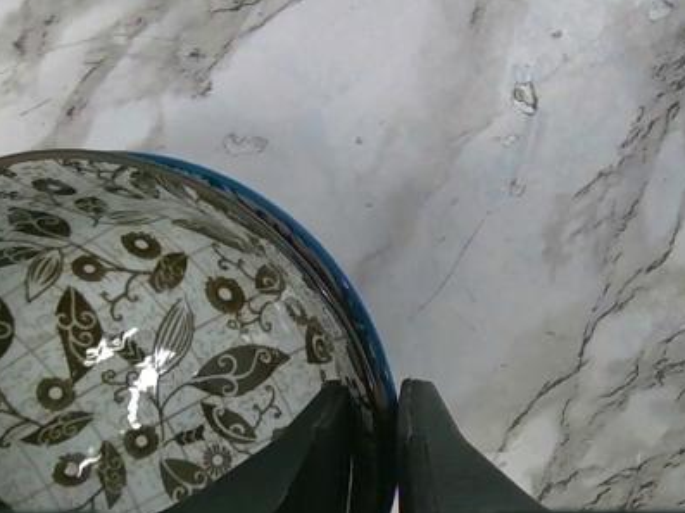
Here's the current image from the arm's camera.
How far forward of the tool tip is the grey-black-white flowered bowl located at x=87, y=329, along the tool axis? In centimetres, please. about 2.2 cm
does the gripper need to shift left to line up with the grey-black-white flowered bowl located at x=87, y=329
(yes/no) yes
